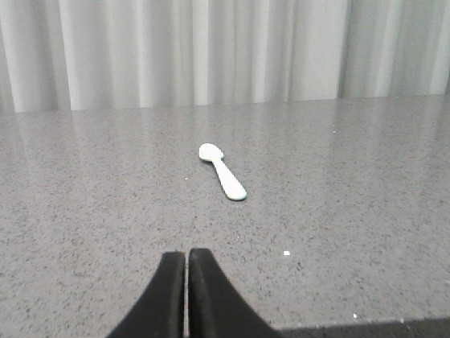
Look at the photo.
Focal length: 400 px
The spoon, left or right of the fingertips, and how much? Give it in mm. A rough figure will do. Answer in JSON. Count right as positive.
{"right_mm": 42}

